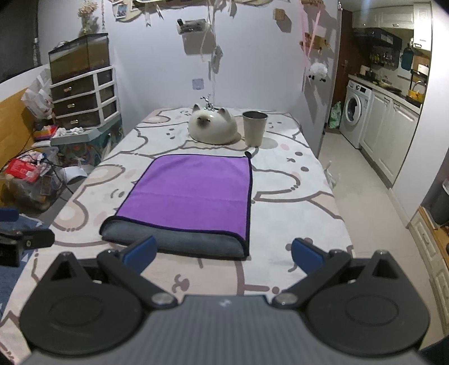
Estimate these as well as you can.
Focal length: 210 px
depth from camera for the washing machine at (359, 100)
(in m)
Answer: 2.055 m or so.
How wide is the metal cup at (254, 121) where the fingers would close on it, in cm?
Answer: About 6.7 cm.
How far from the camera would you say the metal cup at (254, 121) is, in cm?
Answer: The camera is 60.8 cm from the metal cup at (254, 121).
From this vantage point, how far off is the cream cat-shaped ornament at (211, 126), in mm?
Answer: Close to 647 mm.
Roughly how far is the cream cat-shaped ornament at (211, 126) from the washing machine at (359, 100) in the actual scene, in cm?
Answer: Best guess: 242.4 cm.
